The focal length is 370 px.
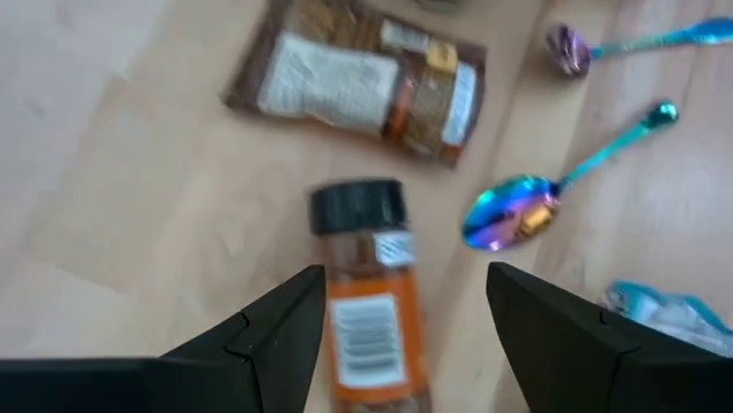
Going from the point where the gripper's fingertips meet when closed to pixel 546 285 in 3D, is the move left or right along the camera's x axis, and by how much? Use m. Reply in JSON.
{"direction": "right", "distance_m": 0.032}

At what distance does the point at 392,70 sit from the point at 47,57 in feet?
0.517

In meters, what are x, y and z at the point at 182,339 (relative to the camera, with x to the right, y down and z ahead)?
(-0.085, 0.058, 0.167)

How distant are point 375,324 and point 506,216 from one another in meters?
0.098

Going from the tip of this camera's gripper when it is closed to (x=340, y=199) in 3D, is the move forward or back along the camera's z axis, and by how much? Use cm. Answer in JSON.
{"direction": "forward", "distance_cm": 3.8}

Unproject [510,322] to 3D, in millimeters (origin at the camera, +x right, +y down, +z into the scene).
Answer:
(35, 28, 91)

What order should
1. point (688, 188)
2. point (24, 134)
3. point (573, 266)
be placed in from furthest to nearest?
1. point (688, 188)
2. point (573, 266)
3. point (24, 134)

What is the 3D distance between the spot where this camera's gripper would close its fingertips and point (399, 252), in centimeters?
3.9

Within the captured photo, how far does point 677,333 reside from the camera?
0.175 m

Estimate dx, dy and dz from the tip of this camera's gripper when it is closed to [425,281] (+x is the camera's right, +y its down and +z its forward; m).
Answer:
(0.019, 0.018, 0.085)

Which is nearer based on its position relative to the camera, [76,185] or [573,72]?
[76,185]

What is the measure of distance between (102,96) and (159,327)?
0.109 m

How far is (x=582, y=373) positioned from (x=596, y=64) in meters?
0.233

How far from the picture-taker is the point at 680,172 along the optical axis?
0.781 feet

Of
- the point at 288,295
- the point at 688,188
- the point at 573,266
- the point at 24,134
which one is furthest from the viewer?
the point at 688,188

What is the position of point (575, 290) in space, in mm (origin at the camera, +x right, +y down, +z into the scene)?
(119, 46, 212)

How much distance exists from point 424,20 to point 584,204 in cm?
14.3

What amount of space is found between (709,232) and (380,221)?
0.767 feet

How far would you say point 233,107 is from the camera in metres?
0.179

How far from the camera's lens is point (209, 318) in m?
0.170

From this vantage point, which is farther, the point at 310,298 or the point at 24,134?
the point at 24,134

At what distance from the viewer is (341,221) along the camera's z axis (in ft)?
0.482

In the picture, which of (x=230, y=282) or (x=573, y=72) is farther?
(x=573, y=72)

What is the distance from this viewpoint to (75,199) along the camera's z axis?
16.3 cm

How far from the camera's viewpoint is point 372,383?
14.1cm

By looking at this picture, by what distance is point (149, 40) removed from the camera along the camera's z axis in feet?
0.582

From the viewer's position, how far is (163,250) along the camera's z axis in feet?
0.555
